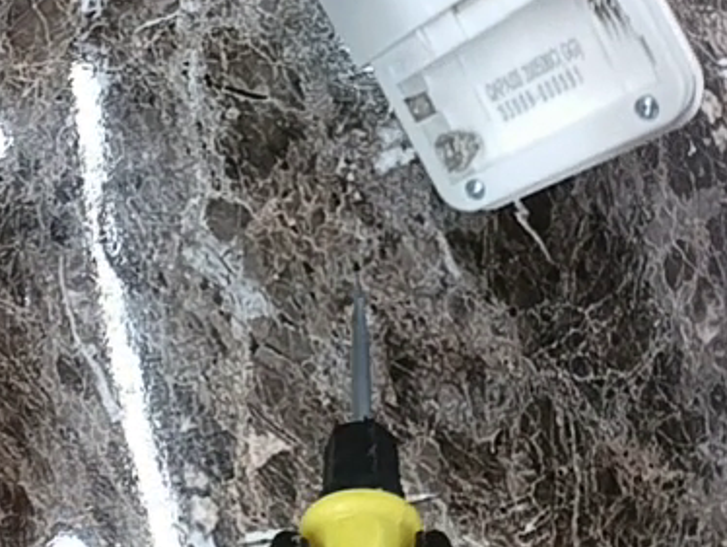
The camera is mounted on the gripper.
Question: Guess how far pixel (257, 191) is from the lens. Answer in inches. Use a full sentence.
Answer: The z-distance from the camera to pixel (257, 191) is 9.5 inches.

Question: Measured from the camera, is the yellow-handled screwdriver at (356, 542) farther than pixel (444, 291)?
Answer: No

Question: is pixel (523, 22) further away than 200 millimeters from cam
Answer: No

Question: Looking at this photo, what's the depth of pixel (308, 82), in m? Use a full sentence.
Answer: Seen from the camera, pixel (308, 82) lies at a depth of 0.246 meters.

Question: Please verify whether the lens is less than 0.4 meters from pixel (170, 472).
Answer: Yes

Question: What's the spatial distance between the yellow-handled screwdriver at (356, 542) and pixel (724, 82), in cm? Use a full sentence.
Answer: A string stretched from the yellow-handled screwdriver at (356, 542) to pixel (724, 82) would measure 25.1 centimeters.

